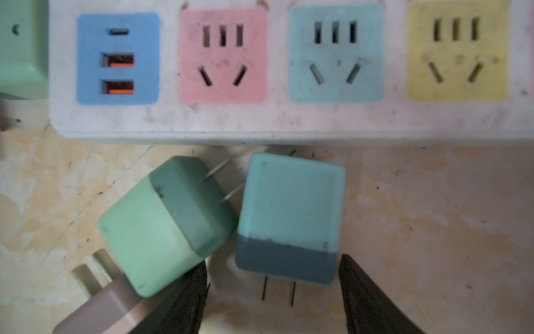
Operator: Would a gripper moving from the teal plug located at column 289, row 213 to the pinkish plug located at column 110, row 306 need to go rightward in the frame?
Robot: no
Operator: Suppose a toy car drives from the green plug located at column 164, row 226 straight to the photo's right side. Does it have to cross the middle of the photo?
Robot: yes
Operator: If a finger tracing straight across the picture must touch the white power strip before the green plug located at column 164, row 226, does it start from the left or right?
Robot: right
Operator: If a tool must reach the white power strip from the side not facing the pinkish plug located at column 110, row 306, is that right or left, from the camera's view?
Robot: right
